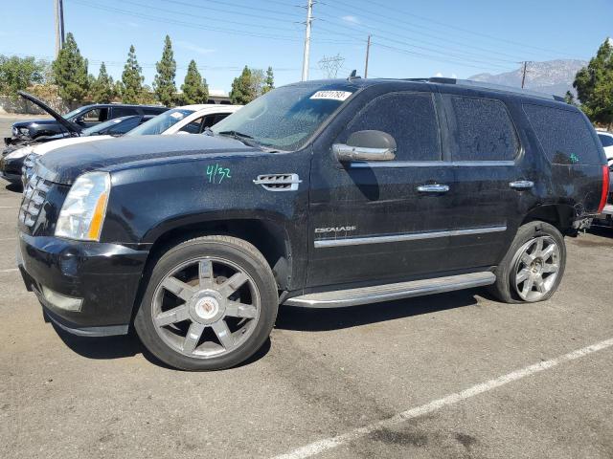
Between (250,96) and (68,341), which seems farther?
(250,96)

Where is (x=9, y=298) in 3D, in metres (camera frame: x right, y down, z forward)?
(-2.49, 0.58, 4.47)

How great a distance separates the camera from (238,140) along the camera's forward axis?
13.3ft

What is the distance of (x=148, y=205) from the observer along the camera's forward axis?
3.06 metres

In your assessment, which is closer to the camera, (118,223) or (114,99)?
(118,223)

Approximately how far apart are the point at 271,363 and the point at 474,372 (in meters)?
1.40

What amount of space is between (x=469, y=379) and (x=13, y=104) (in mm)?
62100

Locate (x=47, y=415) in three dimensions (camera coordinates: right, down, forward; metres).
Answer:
(-1.37, 0.98, 2.82)

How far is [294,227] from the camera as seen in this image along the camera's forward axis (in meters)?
3.55

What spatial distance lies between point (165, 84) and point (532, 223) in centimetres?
6185

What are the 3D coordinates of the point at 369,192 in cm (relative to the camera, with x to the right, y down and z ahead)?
(45, -26, 380)

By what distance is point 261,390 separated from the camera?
3.22m

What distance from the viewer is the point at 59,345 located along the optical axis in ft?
12.0

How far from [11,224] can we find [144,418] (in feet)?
18.1

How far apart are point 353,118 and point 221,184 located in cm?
116

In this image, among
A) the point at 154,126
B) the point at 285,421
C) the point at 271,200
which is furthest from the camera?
the point at 154,126

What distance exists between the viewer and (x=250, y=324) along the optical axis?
3.47m

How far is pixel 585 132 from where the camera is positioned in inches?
215

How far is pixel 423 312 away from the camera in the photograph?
487 cm

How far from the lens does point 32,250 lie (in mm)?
3158

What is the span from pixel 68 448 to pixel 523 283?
4.21m

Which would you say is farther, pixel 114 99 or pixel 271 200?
pixel 114 99

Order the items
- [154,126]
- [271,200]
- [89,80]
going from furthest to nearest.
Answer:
[89,80]
[154,126]
[271,200]
